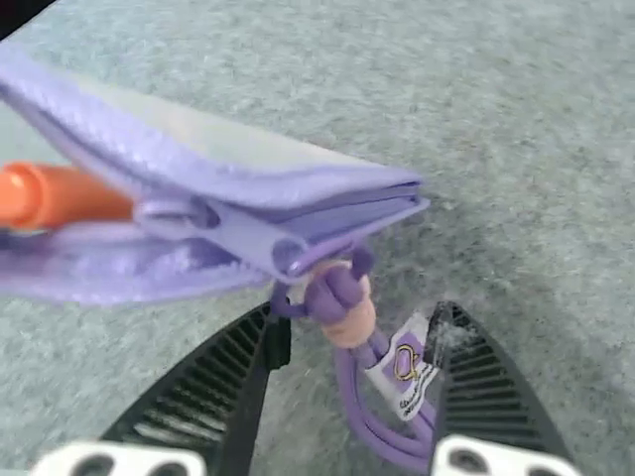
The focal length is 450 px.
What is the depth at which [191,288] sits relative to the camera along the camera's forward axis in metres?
0.093

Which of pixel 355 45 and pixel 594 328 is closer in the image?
pixel 594 328

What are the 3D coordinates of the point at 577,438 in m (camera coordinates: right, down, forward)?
(0.102, 0.081, 0.182)

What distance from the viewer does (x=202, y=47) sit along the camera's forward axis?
1.230ft

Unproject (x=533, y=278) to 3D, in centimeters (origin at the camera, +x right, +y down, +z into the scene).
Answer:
(10.0, 1.9, 21.9)

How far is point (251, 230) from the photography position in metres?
0.093

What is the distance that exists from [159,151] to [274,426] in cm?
16.1

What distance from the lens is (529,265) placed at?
223mm

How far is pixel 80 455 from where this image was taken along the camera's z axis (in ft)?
0.229

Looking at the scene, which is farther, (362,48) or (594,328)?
(362,48)

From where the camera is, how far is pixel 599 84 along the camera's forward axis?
268 mm

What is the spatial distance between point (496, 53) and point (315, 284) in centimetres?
25.8

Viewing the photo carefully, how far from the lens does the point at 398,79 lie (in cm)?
30.6

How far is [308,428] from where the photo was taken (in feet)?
0.679

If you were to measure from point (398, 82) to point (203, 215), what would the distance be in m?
0.248

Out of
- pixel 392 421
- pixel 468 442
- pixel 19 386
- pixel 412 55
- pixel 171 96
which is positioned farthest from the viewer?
pixel 171 96

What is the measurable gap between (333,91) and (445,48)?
8.3cm

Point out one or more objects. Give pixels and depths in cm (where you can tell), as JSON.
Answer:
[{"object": "pouch", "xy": [199, 169]}, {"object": "orange pen cap", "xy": [50, 194]}, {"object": "bead", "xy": [347, 315]}, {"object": "purple pull cord", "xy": [349, 409]}, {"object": "zipper slider", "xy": [289, 256], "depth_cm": 9.8}, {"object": "small tag", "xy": [402, 368]}]
